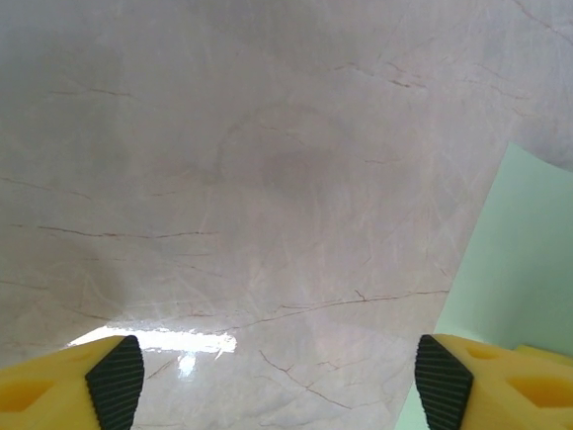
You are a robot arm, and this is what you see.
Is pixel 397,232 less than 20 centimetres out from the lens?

yes

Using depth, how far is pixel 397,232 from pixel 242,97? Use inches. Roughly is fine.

3 inches

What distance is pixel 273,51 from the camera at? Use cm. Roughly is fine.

11 centimetres

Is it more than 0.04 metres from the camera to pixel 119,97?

yes

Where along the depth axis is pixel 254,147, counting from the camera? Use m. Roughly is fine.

0.11 metres

